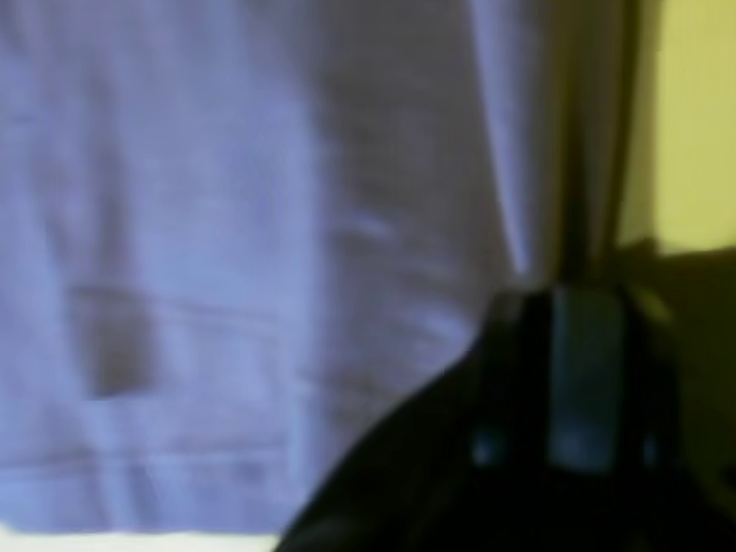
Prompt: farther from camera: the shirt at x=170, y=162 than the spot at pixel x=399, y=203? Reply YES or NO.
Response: YES.

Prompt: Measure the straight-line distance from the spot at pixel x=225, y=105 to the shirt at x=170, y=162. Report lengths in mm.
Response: 20 mm.

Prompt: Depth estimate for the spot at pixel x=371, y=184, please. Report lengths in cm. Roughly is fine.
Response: 15 cm.

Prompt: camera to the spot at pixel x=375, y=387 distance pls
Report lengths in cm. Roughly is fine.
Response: 16 cm.

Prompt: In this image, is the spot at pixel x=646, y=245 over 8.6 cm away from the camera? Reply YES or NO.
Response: YES.

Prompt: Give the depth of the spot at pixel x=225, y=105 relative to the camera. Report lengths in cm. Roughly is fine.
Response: 16 cm.

